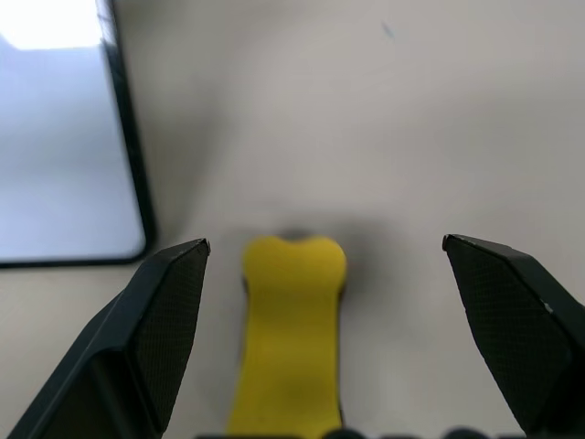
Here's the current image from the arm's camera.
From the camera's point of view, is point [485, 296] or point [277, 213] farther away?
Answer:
point [277, 213]
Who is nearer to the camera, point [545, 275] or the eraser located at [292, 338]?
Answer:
point [545, 275]
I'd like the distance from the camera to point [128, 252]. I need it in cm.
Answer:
11.6
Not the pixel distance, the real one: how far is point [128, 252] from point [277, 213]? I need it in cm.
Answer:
5.2
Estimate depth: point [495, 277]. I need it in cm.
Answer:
7.7
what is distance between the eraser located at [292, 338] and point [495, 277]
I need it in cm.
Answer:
6.1
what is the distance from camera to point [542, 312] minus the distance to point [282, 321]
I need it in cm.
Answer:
-4.9
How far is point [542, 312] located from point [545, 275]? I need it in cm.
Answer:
1.0
